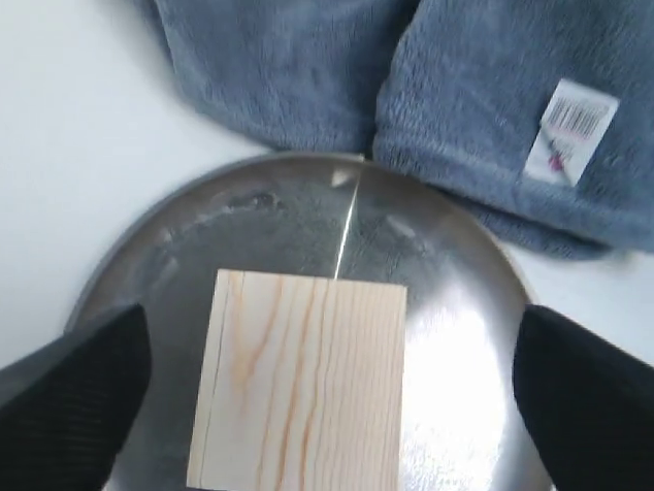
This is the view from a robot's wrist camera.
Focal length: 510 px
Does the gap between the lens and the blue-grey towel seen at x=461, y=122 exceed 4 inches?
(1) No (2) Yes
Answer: (2)
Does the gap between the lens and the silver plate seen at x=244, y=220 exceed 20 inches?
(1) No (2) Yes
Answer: (1)
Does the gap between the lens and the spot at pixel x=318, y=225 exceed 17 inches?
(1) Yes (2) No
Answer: (2)
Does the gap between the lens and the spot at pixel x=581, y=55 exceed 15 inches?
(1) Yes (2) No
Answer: (2)
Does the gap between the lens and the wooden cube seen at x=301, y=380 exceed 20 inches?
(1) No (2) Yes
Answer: (1)
